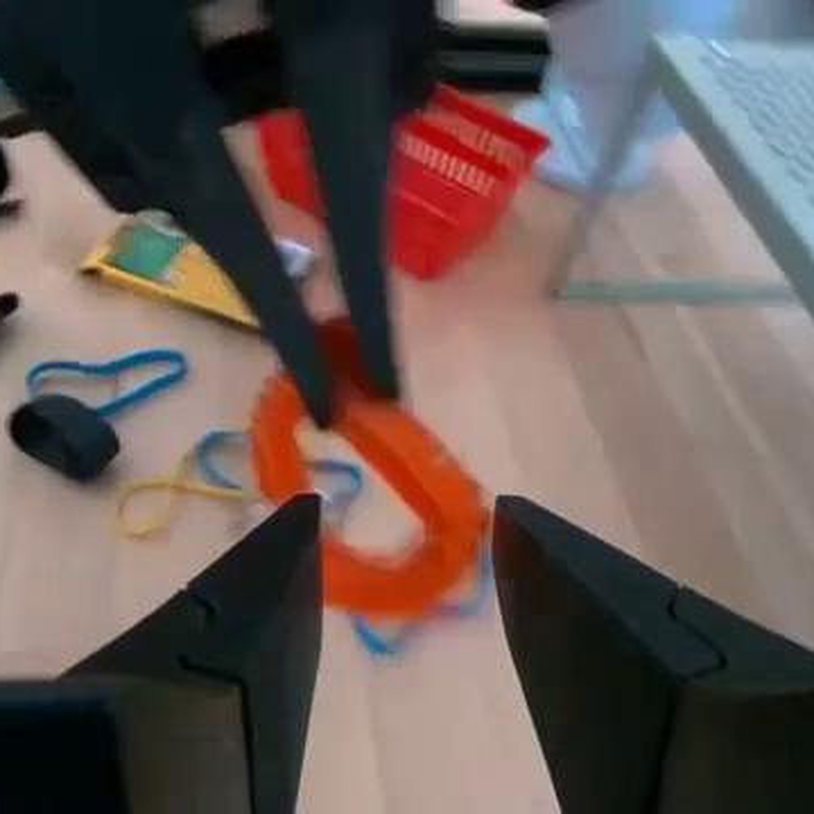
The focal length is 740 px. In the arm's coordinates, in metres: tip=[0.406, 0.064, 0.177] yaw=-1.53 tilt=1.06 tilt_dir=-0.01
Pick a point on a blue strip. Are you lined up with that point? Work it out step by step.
Blue strip: at (148, 358)
Spot straight below the gripper: (325, 804)
Offset right in the image ≈ -0.093 m
Offset up in the image ≈ 0.195 m
Image right, in the arm's axes = (cos(yaw), sin(yaw)) = (cos(-1.53), sin(-1.53)) = (0.041, -0.999)
Image up, in the arm's axes = (-sin(yaw), cos(yaw)) = (0.999, 0.041)
Move = offset right × image right + offset up × image up = -0.093 × (0.041, -0.999) + 0.195 × (0.999, 0.041) = (0.191, 0.101) m
Target = tip + move = (0.406, 0.064) + (0.191, 0.101) = (0.597, 0.165) m
Length of the move = √(0.191² + 0.101²) = 0.216 m
Lined up (within 0.02 m)? 0.216 ≥ 0.02, so no
